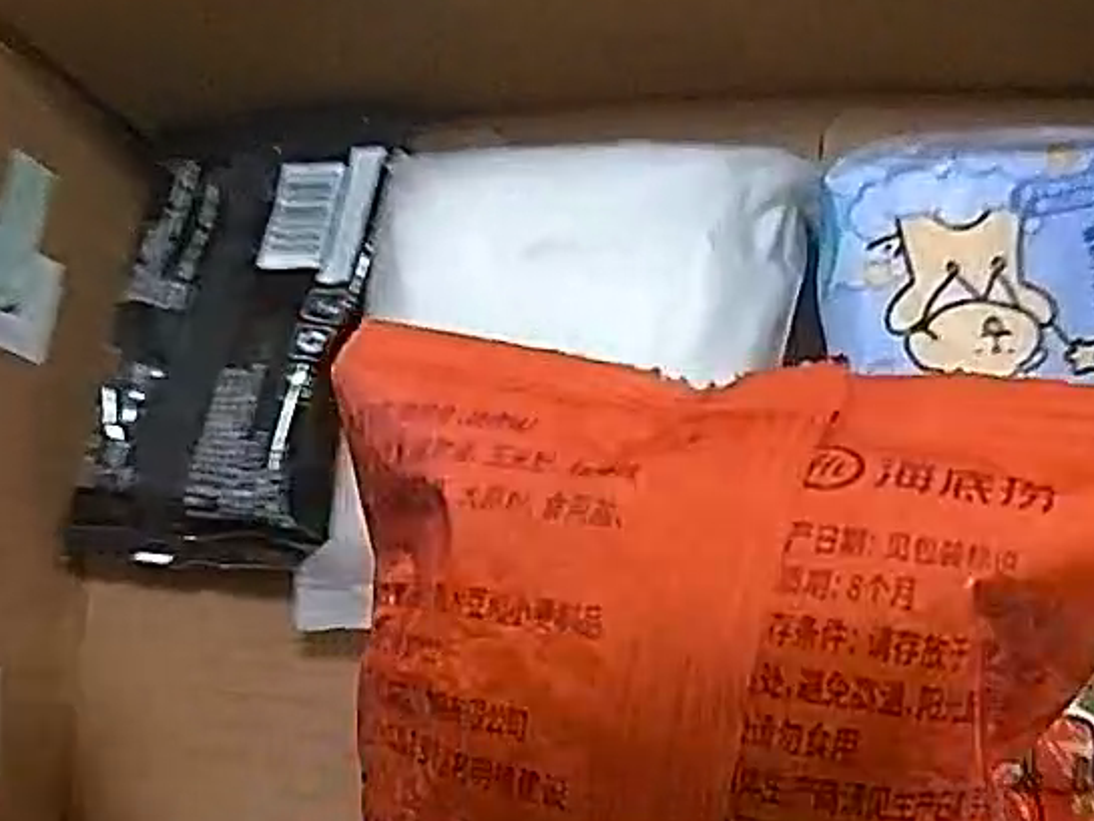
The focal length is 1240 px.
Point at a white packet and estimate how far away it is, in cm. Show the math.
Position in the image: (593, 253)
Edges: (377, 229), (805, 274)
Apparent span = √((805 - 377)² + (274 - 229)²) = 430 px
Physical span ≈ 9.4 cm
Distance from the camera = focal length · physical span / apparent span = 1240 · 9.4 / 430 = 27.1 cm
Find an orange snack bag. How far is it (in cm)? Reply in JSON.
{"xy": [733, 695], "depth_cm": 8.3}
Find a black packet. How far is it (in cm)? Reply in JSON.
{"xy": [231, 354], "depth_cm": 30.0}
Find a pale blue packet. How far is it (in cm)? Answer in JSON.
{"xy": [994, 274], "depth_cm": 24.6}
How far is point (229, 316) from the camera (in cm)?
30.3
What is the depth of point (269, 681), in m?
0.31
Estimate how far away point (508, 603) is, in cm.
8.7
